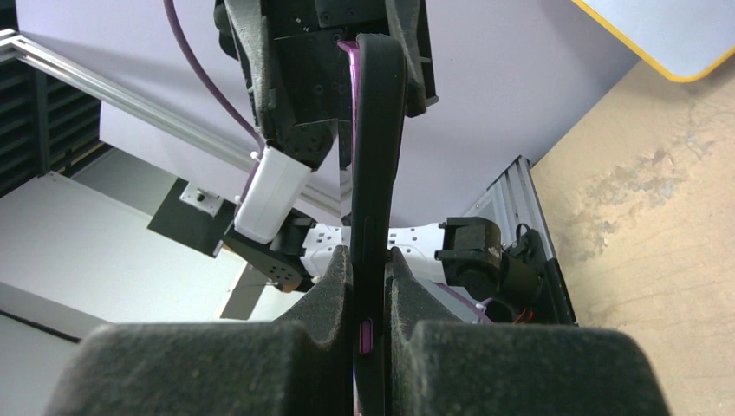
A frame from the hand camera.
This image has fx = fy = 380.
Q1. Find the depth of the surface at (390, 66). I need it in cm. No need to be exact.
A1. 8 cm.

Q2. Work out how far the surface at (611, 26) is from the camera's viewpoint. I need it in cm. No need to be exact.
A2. 43 cm.

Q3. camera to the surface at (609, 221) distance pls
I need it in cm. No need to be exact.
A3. 45 cm.

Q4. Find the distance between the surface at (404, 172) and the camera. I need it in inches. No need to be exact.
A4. 31 in.

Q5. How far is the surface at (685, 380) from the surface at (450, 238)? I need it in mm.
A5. 253 mm.

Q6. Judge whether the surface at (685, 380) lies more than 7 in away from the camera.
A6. Yes.

